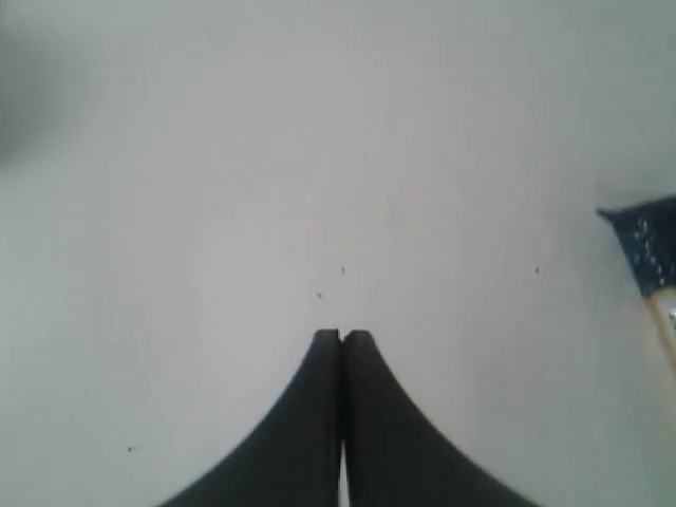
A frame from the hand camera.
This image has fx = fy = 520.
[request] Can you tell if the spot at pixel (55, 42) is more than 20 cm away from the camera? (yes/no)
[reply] yes
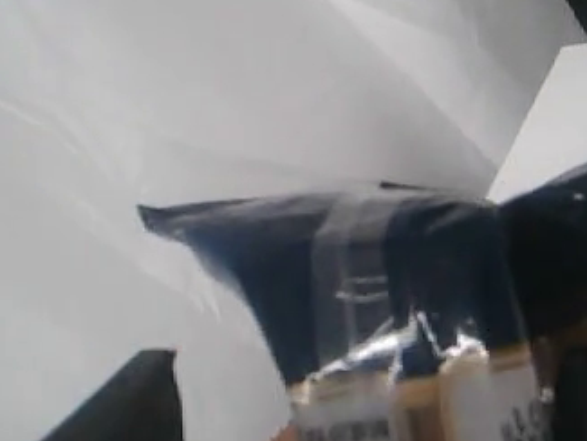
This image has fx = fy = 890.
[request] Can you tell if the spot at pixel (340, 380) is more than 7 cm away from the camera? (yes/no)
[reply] yes
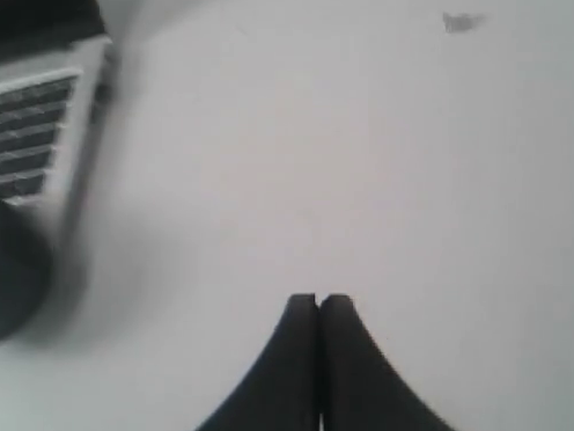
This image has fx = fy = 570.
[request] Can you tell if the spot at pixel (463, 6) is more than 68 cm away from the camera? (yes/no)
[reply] no
